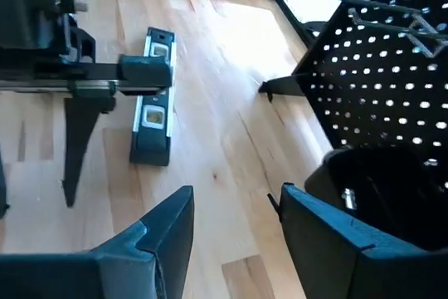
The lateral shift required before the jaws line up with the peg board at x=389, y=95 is 18cm to the right.
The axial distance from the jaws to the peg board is 20cm.
